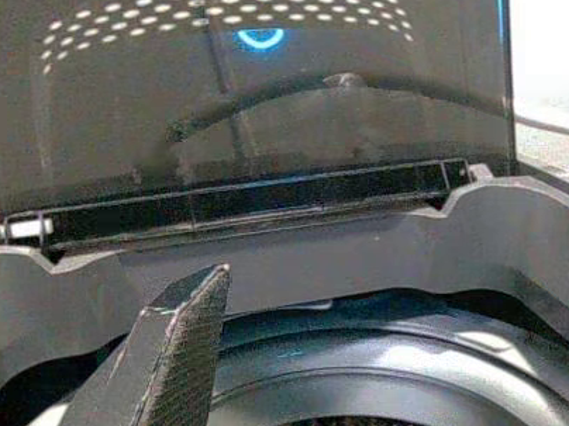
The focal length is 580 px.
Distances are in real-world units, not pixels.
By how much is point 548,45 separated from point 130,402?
68.0 cm

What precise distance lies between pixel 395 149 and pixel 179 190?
0.171 metres

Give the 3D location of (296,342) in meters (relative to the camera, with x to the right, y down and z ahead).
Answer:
(0.011, 0.117, 0.514)

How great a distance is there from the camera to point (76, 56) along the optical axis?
0.403m

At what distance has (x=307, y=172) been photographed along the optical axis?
1.439 ft

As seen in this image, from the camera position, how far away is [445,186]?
1.422 ft

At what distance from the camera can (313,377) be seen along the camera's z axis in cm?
52.0

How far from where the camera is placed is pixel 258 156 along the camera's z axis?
0.442 metres

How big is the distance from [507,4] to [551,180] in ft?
0.461

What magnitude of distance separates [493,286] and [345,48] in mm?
216

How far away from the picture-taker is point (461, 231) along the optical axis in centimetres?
42.4

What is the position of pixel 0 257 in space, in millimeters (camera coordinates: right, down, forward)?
(-185, 29, 383)

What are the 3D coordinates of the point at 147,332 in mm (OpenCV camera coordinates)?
(-20, 17, 84)

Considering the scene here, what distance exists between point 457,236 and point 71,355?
295 millimetres

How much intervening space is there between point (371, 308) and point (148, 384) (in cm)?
43.4

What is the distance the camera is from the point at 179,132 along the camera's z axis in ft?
1.411

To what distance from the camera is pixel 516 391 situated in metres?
0.427

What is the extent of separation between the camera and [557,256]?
1.229 feet
